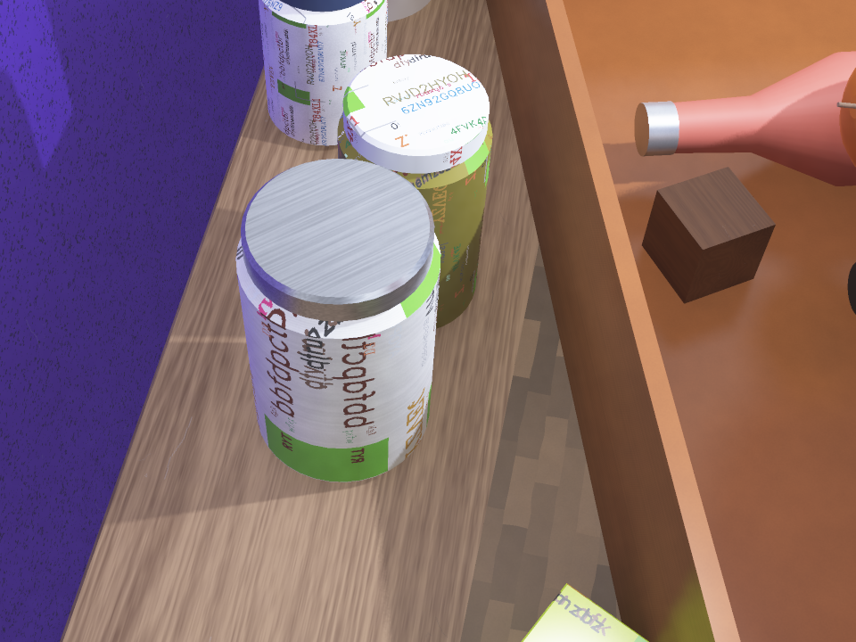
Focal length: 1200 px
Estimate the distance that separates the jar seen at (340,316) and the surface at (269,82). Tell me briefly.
Somewhere around 26.4 centimetres.
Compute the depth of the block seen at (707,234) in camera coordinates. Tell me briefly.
Somewhere near 62.1 centimetres.
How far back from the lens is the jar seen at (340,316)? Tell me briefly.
47.3 centimetres, roughly.
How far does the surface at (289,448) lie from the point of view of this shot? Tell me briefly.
Roughly 56.1 centimetres from the viewpoint.
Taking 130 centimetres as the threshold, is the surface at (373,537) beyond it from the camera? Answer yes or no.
no
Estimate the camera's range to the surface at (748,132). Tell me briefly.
It's about 66.7 centimetres away.
